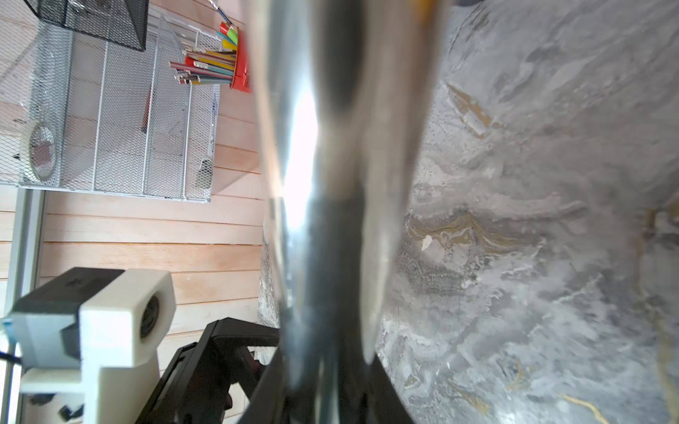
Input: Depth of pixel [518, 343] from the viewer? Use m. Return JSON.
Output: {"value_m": 0.130}
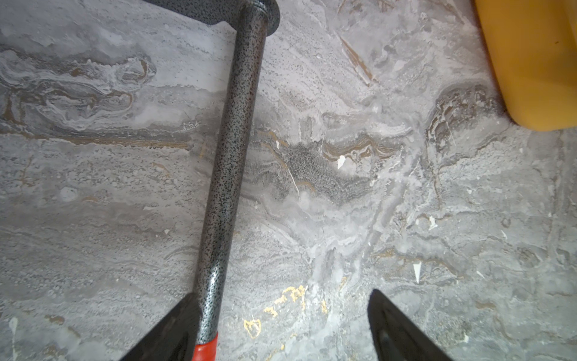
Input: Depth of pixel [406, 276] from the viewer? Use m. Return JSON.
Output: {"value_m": 0.200}
